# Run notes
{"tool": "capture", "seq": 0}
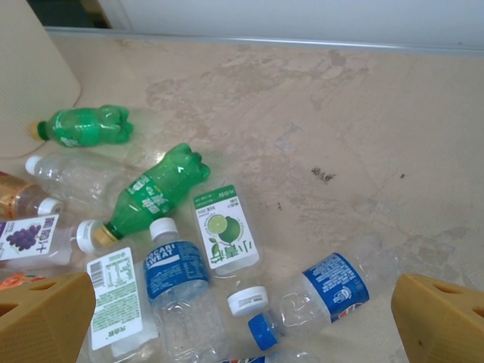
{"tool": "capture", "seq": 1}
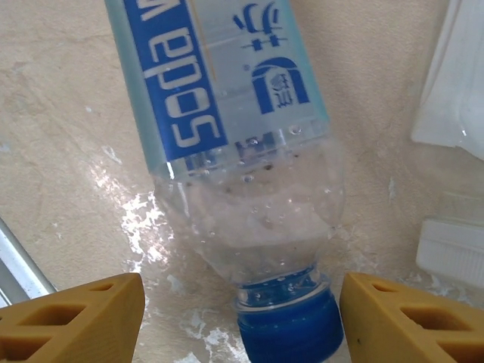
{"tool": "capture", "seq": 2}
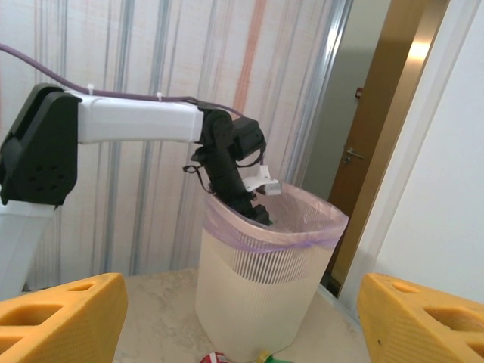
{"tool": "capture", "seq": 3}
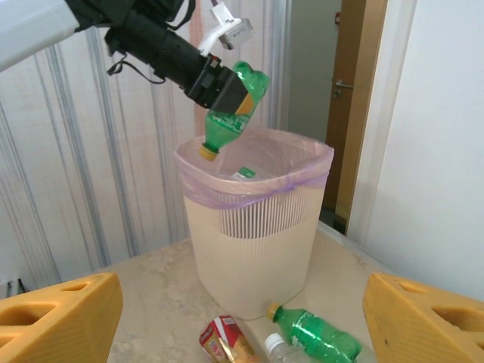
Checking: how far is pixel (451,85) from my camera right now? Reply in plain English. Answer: 57.0 cm from the camera.
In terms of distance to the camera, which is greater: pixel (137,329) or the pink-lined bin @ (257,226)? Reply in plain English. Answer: It's pixel (137,329).
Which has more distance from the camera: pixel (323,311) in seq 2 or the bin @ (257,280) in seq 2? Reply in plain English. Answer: Pixel (323,311) in seq 2, I'd say.
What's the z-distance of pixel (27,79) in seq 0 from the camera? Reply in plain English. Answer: That's 46.0 cm.
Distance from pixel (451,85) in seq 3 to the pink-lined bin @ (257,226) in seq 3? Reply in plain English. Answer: Roughly 47.3 cm in a straight line.
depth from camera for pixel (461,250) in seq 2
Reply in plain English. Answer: It's roughly 63.5 cm from the lens.
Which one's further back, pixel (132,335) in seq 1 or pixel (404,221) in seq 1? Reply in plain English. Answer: Pixel (404,221) in seq 1 is the farther one.
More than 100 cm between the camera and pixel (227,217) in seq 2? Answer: No.
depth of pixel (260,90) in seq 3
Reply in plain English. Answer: It's about 43.5 cm away.
